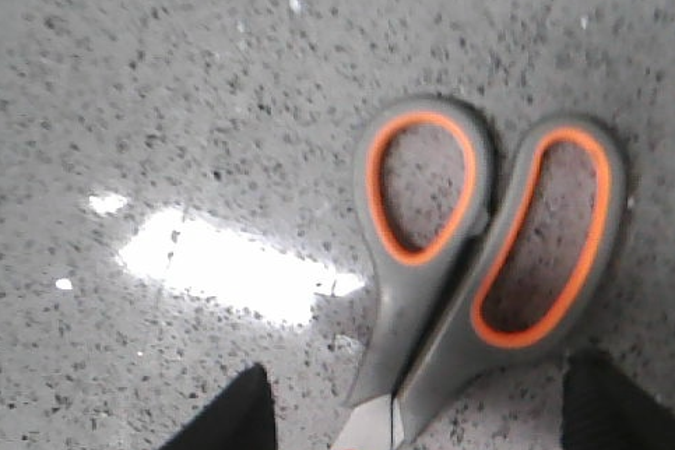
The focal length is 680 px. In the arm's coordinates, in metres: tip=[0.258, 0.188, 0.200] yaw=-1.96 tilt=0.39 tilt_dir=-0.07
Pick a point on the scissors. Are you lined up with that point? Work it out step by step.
Scissors: at (433, 343)
Spot straight below the gripper: (460, 338)
Error right in the image ~ -0.008 m
Error up in the image ~ -0.002 m
Image right, in the arm's axes = (cos(yaw), sin(yaw)) = (cos(-1.96), sin(-1.96)) = (-0.379, -0.925)
Image up, in the arm's axes = (-sin(yaw), cos(yaw)) = (0.925, -0.379)
Move = error right * image right + error up * image up = -0.008 * (-0.379, -0.925) + (-0.002) * (0.925, -0.379) = (0.001, 0.008) m
New position = tip + move = (0.258, 0.188) + (0.001, 0.008) = (0.259, 0.196) m
Length of the move = sqrt(0.001**2 + 0.008**2) = 0.008 m
Lined up (within 0.02 m)? 0.008 < 0.02, so yes
